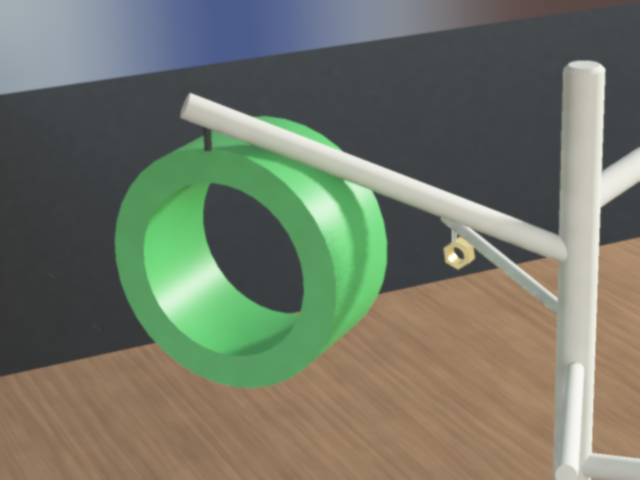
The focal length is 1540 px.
camera range to the nut: 30 inches.
grip width for the roll of tape: 4 inches.
the roll of tape distance to camera: 27 inches.
